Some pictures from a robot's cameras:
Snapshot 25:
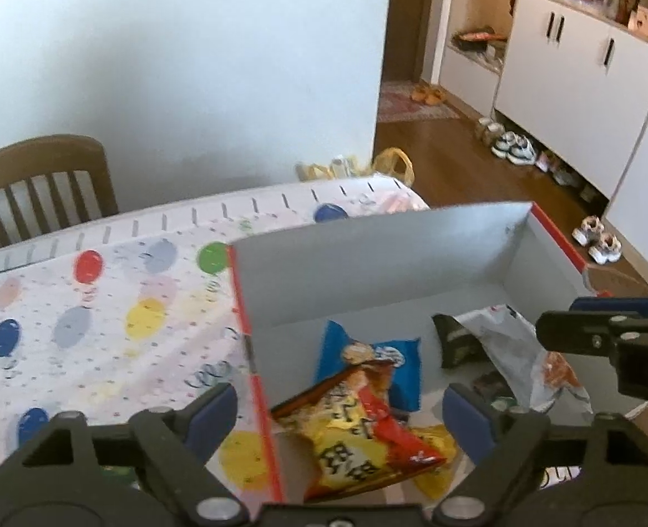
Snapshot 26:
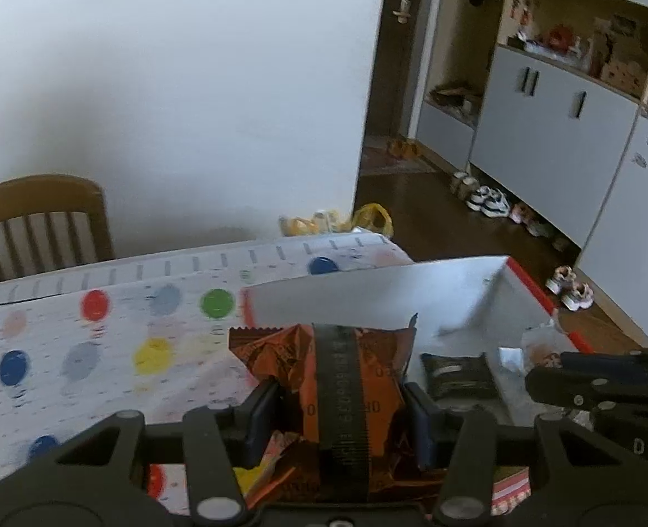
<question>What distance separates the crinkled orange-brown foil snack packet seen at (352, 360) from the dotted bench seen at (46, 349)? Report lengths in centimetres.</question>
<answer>My estimate is 40.9 cm.</answer>
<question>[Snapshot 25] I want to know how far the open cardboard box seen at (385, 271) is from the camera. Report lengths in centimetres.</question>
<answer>Approximately 35.9 cm.</answer>
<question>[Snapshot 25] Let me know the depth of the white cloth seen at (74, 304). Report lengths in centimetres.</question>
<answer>Estimated at 38.2 cm.</answer>
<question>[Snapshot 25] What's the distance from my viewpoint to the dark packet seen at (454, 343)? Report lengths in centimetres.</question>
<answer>33.9 cm, roughly.</answer>
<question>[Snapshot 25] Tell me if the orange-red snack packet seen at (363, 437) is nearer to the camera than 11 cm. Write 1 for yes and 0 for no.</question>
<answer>0</answer>
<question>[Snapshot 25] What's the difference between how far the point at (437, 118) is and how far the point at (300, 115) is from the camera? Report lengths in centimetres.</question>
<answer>I'd say 132.7 cm.</answer>
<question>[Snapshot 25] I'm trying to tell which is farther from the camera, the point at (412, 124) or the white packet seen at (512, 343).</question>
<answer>The point at (412, 124) sits farther back.</answer>
